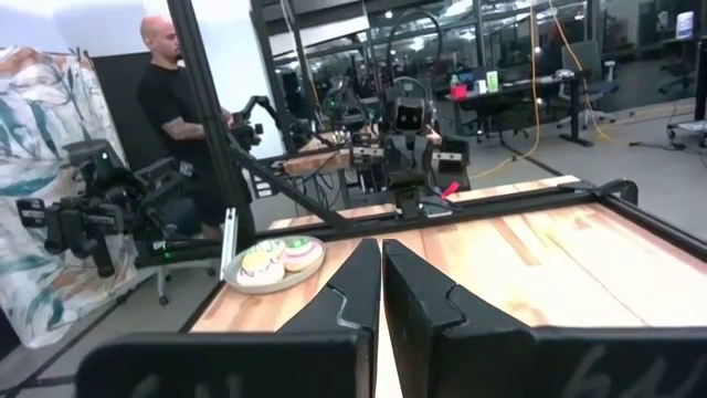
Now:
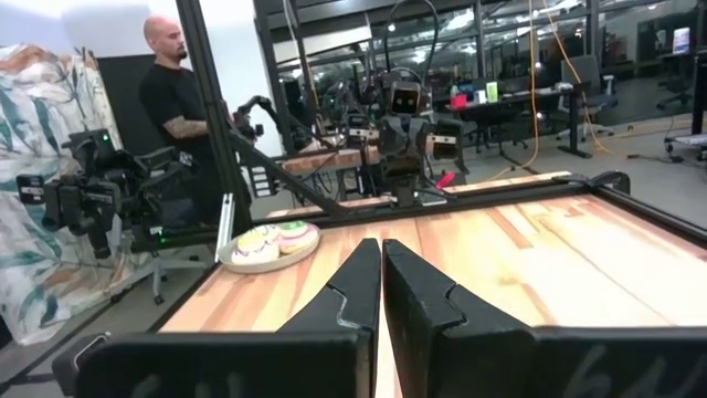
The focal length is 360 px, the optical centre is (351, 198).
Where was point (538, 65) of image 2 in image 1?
[538, 50]
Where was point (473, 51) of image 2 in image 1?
[472, 37]
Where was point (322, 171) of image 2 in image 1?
[323, 171]
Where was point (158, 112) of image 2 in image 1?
[156, 114]
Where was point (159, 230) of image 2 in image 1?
[162, 244]
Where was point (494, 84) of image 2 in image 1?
[494, 73]
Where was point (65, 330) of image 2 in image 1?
[73, 332]
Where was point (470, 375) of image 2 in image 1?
on the gripper
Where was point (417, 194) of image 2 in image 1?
[421, 205]
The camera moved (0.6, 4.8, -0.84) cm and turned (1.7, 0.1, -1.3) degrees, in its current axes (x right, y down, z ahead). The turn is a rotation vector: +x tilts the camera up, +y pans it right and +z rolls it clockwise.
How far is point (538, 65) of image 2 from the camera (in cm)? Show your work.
Same point in image 1: (538, 50)
Lens distortion: small
With the camera's turn undone = (538, 50) rotated by (-1.7, -0.1, 1.3) degrees = (538, 67)
Parallax in y = 67 - 65 = 2 px, too small to triangulate
Depth ≈ 444.5 cm
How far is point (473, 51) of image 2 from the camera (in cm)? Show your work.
Same point in image 1: (472, 37)
Lens distortion: small
With the camera's turn undone = (472, 37) rotated by (-1.7, -0.1, 1.3) degrees = (473, 52)
Parallax in y = 52 - 51 = 1 px, too small to triangulate
Depth ≈ 455.9 cm
